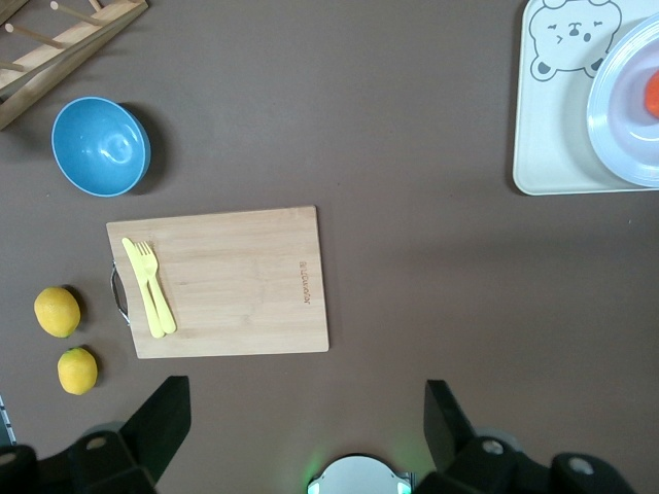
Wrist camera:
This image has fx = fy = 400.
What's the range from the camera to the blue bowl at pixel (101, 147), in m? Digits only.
0.588
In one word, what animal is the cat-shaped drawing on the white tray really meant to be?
Bear
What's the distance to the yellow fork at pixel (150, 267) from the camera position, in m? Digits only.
0.630
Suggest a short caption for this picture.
Kitchen items on a tabletop
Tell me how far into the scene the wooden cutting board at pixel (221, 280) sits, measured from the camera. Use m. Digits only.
0.634
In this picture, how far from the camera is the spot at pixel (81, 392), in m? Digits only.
0.681
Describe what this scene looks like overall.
A grey-brown tabletop seen from above holds kitchen items, including a wooden board with yellow cutlery on it, a blue bowl and two lemons. A white tray with a bear drawing is at the upper right with a pale round dish on it, and part of a wooden rack is at the upper left. Black gripper parts and a rounded white object show along the bottom edge.
